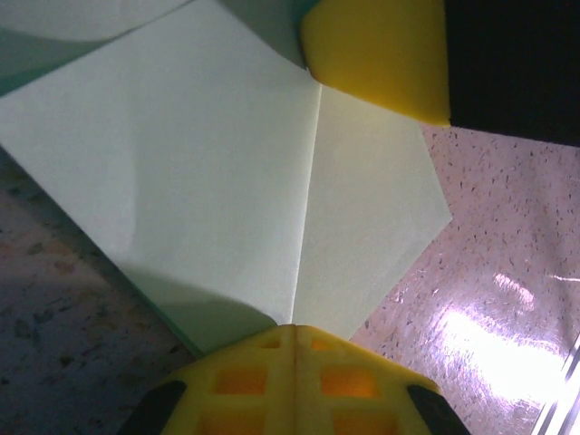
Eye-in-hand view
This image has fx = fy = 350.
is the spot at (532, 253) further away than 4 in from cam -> yes
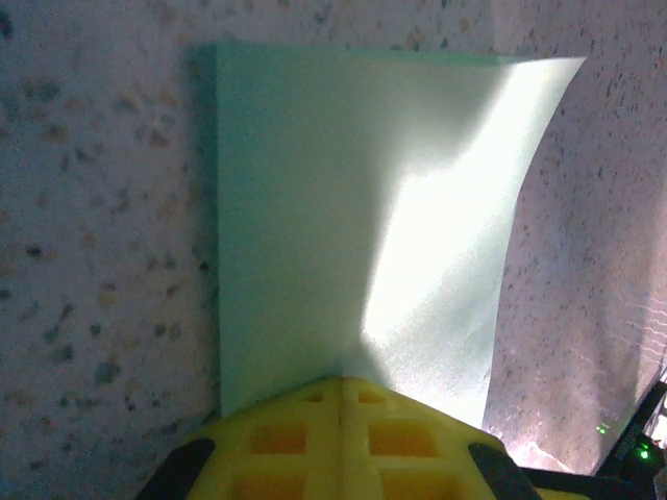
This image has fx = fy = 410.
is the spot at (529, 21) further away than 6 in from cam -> no
